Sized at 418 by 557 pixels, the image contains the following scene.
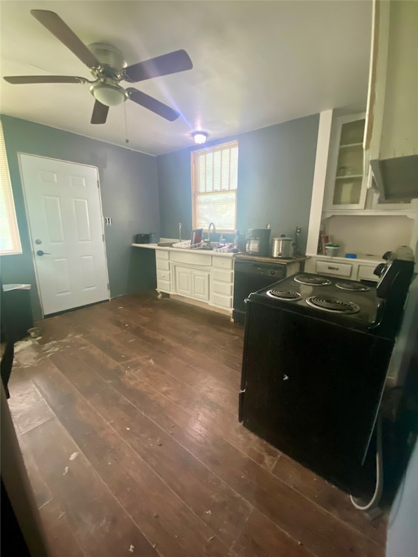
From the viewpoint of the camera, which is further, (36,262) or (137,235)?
(137,235)

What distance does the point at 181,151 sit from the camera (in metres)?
3.99

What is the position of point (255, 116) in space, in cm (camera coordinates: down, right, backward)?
(-191, 55, -271)

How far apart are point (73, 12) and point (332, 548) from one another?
3.10 metres

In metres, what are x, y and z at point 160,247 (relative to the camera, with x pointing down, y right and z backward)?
(-0.50, -0.78, -3.76)

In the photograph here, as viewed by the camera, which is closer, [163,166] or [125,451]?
[125,451]

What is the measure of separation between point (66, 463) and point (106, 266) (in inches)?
118

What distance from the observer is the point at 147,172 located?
428 cm

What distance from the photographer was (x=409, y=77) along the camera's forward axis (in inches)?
27.1

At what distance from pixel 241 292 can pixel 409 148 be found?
2.35 metres

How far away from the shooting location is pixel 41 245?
3.10 meters

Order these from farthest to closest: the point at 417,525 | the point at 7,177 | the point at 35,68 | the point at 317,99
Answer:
the point at 7,177, the point at 317,99, the point at 35,68, the point at 417,525

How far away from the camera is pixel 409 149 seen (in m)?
0.70

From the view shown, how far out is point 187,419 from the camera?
160cm

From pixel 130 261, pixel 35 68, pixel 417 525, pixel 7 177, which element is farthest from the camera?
pixel 130 261

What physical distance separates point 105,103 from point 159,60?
71 cm

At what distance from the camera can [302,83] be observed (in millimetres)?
2068

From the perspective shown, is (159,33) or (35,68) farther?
(35,68)

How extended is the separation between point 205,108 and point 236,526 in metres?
3.34

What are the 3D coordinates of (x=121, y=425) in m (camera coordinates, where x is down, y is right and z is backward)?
(0.99, -0.59, -1.55)

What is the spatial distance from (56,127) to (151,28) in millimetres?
2305

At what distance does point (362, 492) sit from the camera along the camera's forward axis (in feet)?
3.76

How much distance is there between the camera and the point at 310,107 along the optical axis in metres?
2.48
